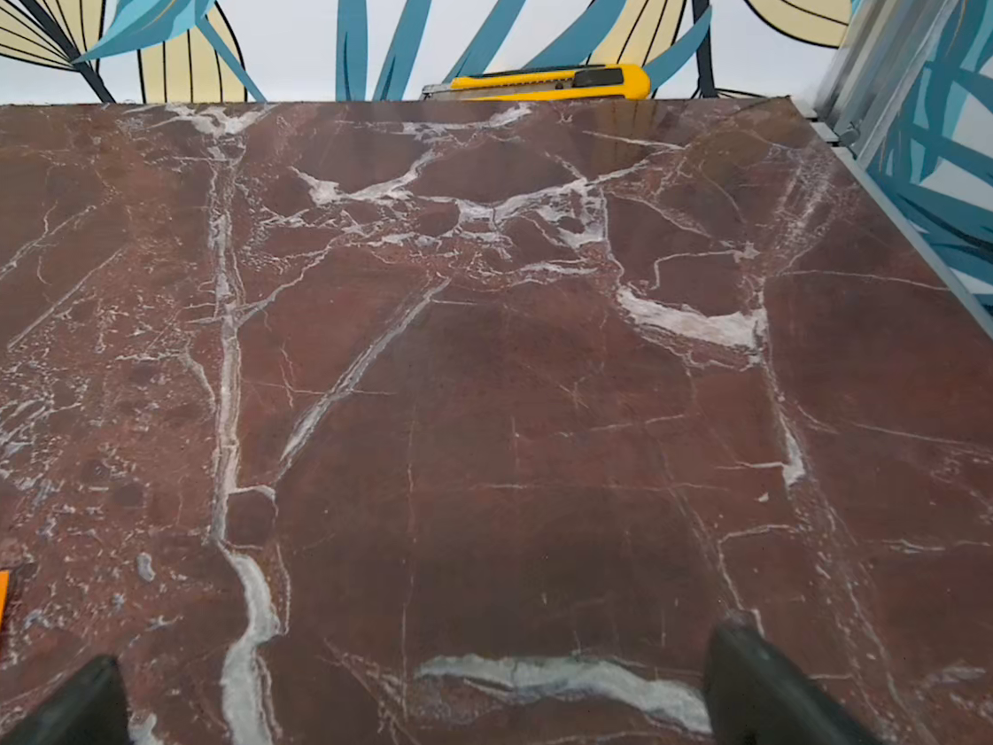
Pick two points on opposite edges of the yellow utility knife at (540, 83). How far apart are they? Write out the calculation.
Physical span ≈ 15.1 cm
Opposite edges: (434, 84), (649, 82)
Apparent span = √((649 - 434)² + (84 - 82)²) = 215 px
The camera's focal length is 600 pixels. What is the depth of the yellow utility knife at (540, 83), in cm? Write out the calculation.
Depth = focal length · physical span / apparent span = 600 · 15.1 / 215 = 42.1 cm
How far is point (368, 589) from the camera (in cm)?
19.5
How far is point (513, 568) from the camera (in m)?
0.20
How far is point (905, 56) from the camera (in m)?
0.38
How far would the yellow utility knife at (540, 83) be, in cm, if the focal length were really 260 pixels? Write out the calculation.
Depth = focal length · physical span / apparent span = 260 · 15.1 / 215 = 18.3 cm
